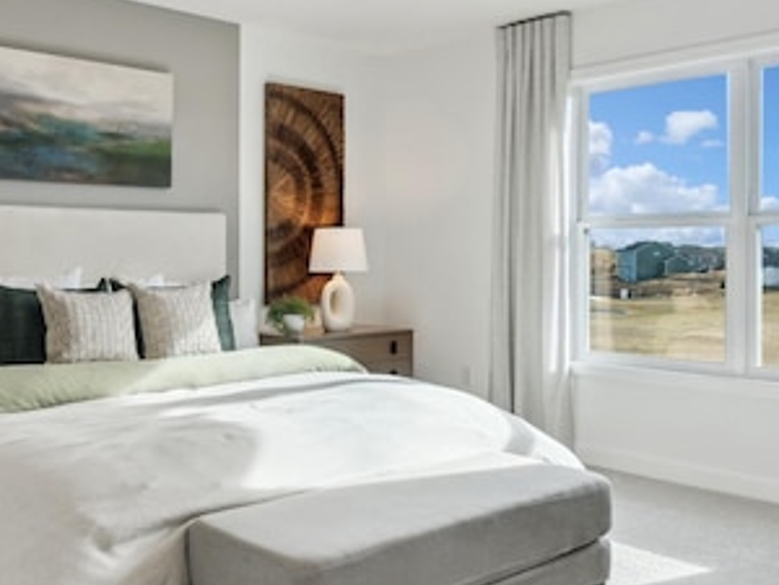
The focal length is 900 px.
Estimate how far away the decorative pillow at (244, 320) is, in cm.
463.7
